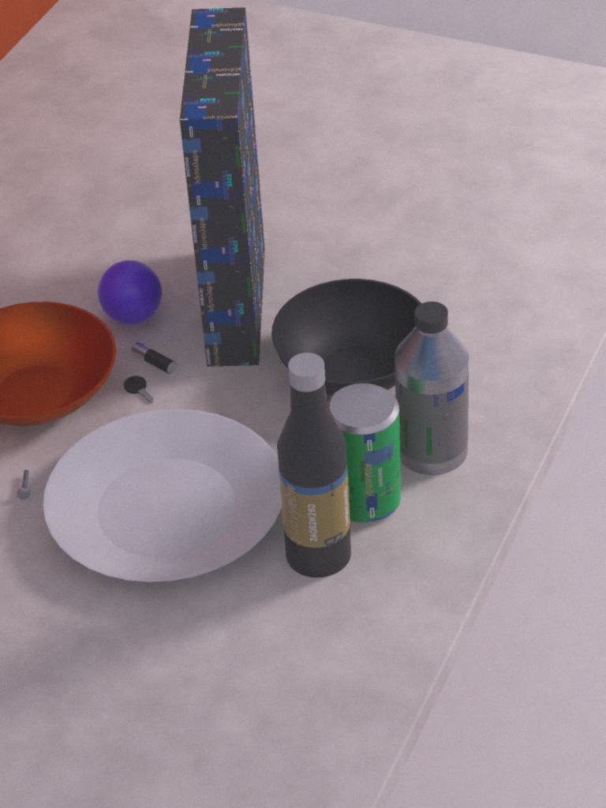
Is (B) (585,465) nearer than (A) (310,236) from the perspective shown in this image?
No

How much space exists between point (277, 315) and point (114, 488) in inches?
9.74

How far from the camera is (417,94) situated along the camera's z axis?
232.5cm

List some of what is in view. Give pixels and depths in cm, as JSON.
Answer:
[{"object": "can", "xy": [369, 449], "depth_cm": 174.4}, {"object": "battery", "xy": [153, 357], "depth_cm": 198.0}]

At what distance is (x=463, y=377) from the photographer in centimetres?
179.1

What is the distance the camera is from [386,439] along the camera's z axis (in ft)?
5.72

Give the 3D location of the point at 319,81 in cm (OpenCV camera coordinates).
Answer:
(2.0, -38.8, 235.4)

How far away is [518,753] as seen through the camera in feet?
8.66

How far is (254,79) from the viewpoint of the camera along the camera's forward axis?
93.12 inches

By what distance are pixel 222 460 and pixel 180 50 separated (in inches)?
29.07

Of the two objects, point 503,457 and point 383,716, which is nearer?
point 383,716

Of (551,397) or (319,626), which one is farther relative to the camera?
(551,397)

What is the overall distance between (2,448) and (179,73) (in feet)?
2.18

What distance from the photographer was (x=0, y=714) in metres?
1.67

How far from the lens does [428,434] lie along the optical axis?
1.82 m

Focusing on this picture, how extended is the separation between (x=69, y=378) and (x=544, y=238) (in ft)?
1.76

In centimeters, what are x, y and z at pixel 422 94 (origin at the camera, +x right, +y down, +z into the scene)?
(14.2, -36.8, 232.4)

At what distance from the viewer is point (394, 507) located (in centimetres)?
181.2
